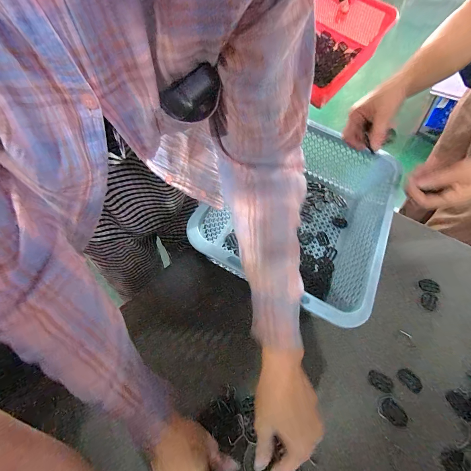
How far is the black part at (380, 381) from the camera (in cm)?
40.4
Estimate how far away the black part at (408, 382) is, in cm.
40.4
